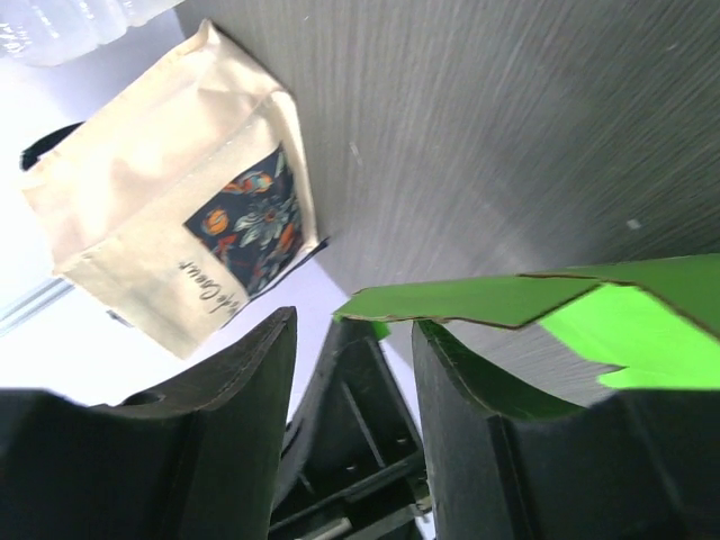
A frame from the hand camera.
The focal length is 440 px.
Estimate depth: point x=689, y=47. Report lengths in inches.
5.6
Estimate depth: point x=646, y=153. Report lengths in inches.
7.0
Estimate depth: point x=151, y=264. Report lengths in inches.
16.4
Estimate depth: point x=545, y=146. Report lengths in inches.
8.5
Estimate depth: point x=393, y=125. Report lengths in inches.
12.2
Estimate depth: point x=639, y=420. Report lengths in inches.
1.4
